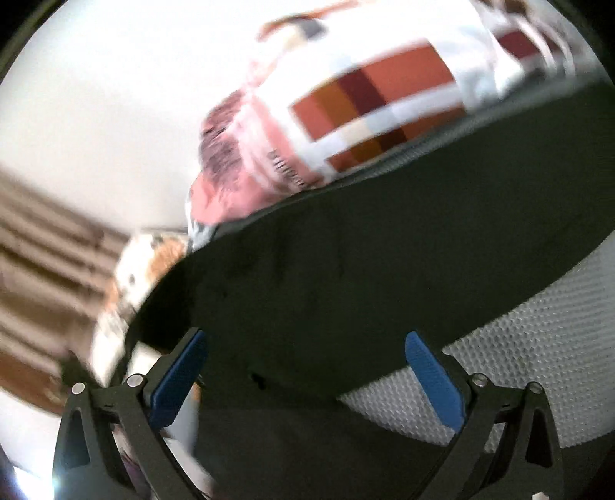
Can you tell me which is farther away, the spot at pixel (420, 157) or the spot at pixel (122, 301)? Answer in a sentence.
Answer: Between the spot at pixel (420, 157) and the spot at pixel (122, 301), the object deeper in the scene is the spot at pixel (122, 301).
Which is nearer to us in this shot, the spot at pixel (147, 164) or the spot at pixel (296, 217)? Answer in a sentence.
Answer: From the camera's viewpoint, the closer of the spot at pixel (147, 164) and the spot at pixel (296, 217) is the spot at pixel (296, 217).
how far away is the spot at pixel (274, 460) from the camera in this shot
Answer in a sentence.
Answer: The distance from the camera to the spot at pixel (274, 460) is 17.7 cm.
